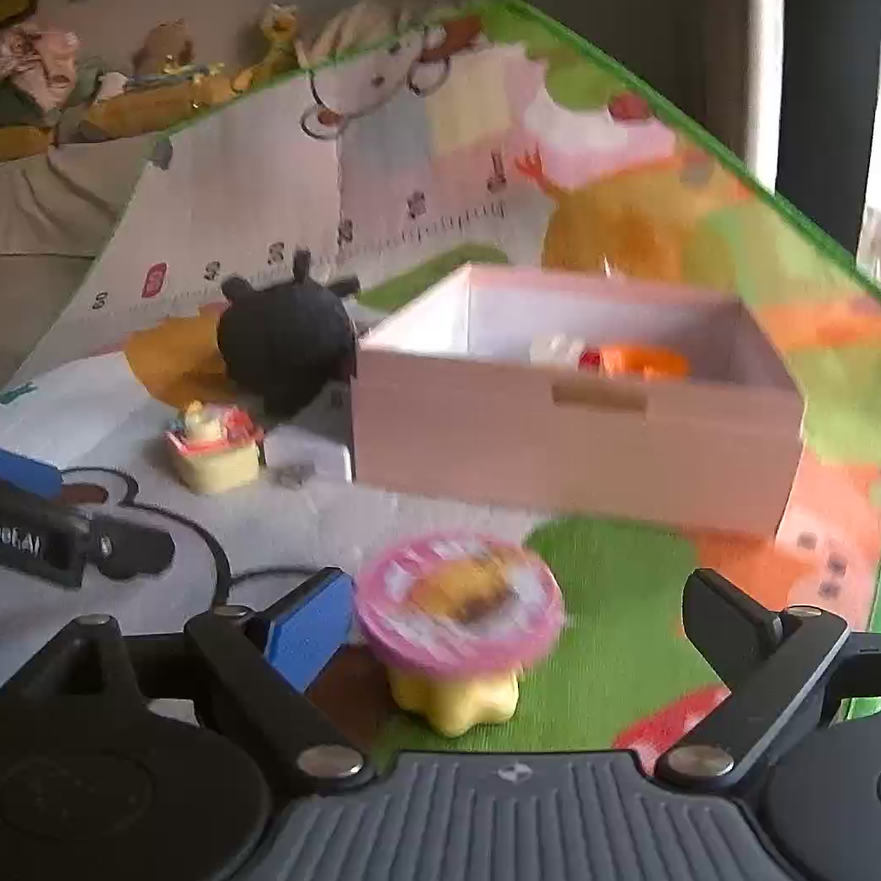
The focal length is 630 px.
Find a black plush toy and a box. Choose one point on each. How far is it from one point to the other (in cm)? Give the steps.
Black plush toy: pixel (288, 336), depth ≈ 34.4 cm
Box: pixel (452, 408), depth ≈ 26.6 cm
Difference in the image plane ≈ 11.4 cm
Depth difference = 34.4 − 26.6 = 7.8 cm
Straight-line distance = √(difference in the image plane² + depth difference²) = √(11.4² + 7.8²) = 13.8 cm
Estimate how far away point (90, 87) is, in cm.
122.7
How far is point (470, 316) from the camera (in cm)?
43.3
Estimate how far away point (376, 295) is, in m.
0.610
